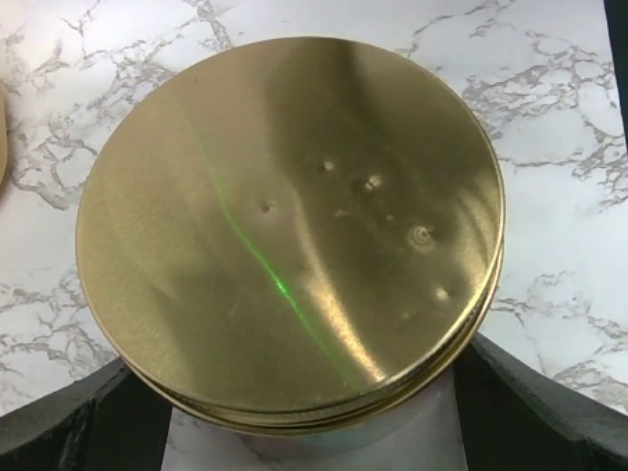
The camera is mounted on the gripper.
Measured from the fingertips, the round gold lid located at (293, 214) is 58 mm away.
